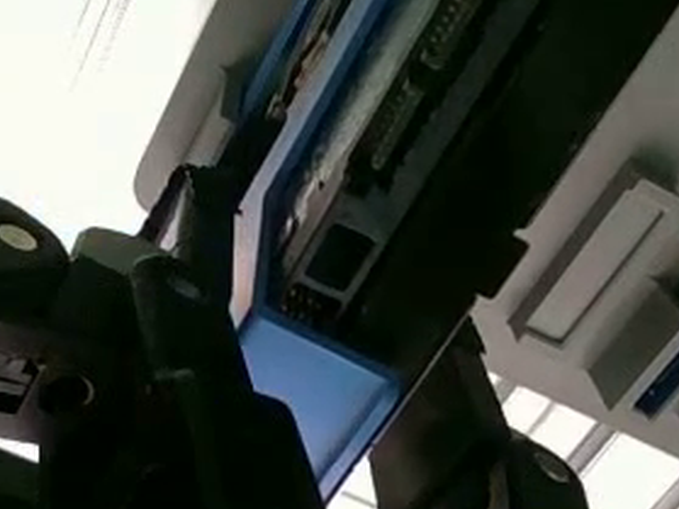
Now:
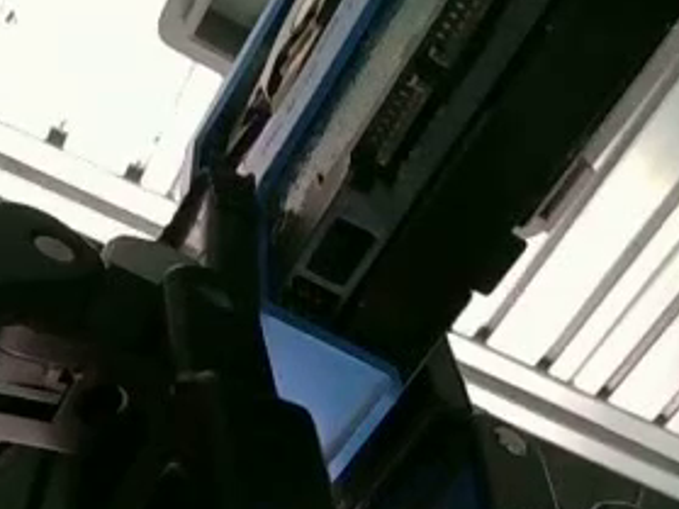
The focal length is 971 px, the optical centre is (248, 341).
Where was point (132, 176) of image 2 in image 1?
hidden
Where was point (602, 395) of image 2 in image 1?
out of view
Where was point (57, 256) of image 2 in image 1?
on the gripper
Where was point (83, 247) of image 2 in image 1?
on the gripper
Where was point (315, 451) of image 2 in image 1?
on the gripper
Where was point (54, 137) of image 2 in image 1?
out of view
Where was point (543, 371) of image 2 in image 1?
out of view
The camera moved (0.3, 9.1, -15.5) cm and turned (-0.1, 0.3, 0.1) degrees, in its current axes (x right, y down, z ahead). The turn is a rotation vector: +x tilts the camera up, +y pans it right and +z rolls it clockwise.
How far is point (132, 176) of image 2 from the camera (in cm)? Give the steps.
Same point in image 1: hidden, so can't triangulate
Depth ≈ 46.9 cm
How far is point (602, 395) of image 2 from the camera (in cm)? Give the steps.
Same point in image 1: out of view, so can't triangulate
Depth ≈ 53.0 cm
